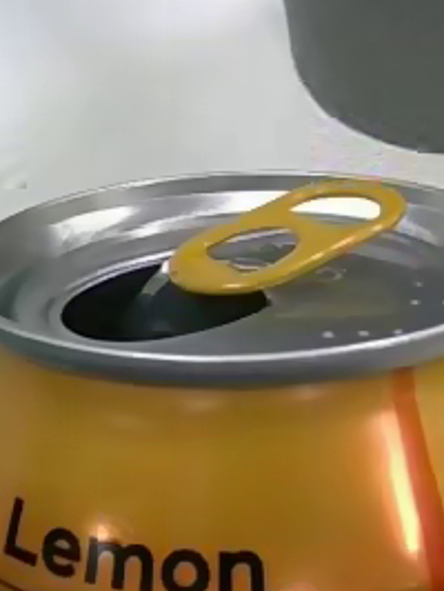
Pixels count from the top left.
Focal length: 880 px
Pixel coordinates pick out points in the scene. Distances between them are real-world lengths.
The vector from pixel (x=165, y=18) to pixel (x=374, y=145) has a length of 14.9 cm.
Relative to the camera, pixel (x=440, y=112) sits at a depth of 36.8 cm.
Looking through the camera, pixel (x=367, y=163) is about 39.0 cm away.
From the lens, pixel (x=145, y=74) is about 44.4 cm away.
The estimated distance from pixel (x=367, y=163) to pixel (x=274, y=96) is 6.4 cm.
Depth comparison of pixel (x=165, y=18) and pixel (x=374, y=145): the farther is pixel (x=165, y=18).
